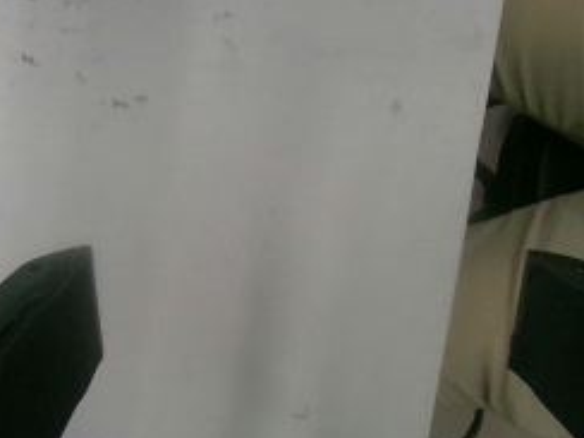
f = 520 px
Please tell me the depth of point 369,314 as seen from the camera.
239 mm

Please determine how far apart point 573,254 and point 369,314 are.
226 mm

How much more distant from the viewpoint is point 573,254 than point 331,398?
151 mm

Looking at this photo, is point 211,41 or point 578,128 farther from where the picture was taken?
Point 578,128

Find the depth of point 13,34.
223 mm

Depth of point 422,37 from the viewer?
238 mm

